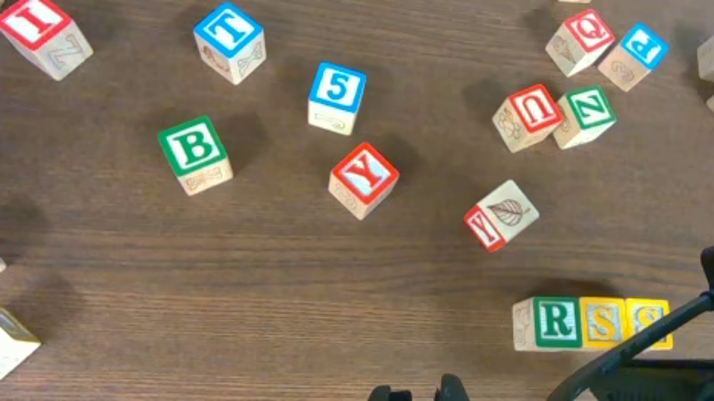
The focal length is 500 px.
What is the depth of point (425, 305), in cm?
31.3
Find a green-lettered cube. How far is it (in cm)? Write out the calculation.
Position in the image: (193, 149)
Edges: (183, 124), (210, 188)
Size in pixels = √((210 - 183)² + (188 - 124)²) = 69 px
Physical size ≈ 4.0 cm
Depth = focal length × physical size / size in pixels = 500 × 4.0 / 69 = 29.0 cm
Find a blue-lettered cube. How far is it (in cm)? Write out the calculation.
Position in the image: (230, 42)
Edges: (209, 65), (253, 20)
Size in pixels = √((253 - 209)² + (65 - 20)²) = 63 px
Physical size ≈ 4.1 cm
Depth = focal length × physical size / size in pixels = 500 × 4.1 / 63 = 32.5 cm
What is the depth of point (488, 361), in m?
0.311
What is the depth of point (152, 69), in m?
0.321
